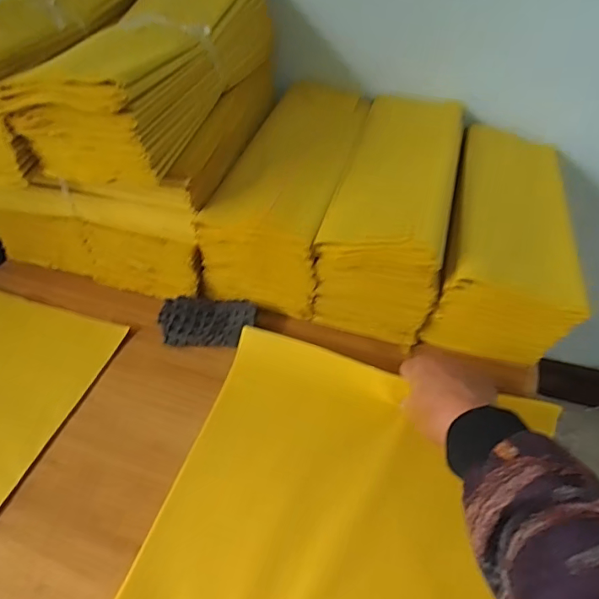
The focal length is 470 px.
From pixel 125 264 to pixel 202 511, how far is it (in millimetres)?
307

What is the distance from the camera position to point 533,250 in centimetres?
48.1

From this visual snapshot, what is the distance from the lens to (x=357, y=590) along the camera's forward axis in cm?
35.9

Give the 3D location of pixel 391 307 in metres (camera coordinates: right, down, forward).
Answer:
(0.096, 0.008, 0.495)

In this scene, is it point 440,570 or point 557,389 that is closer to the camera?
point 440,570

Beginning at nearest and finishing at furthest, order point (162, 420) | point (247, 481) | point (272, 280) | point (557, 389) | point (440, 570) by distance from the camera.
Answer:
point (440, 570), point (247, 481), point (162, 420), point (272, 280), point (557, 389)

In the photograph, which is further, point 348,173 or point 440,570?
point 348,173

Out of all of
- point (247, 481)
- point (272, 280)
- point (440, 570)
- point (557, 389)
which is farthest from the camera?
point (557, 389)

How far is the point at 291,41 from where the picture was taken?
2.137 ft

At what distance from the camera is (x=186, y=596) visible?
14.01 inches

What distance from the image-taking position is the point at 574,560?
0.800 feet

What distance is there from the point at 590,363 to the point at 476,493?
0.805 m

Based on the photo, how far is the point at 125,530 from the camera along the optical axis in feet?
1.281

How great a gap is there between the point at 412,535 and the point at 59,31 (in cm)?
58.3

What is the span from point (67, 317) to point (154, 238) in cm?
15.2

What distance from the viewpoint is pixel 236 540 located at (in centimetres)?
38.3

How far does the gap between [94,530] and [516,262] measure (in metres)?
0.456

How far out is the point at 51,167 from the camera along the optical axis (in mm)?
481

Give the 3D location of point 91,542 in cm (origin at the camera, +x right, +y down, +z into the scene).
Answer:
(-17.1, 20.0, 38.7)

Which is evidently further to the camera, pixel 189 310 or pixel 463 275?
pixel 189 310

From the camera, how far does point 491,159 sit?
60.1cm

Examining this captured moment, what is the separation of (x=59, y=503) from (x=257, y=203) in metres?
0.333

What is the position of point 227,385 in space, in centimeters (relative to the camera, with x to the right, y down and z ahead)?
(-7.4, 8.9, 48.2)
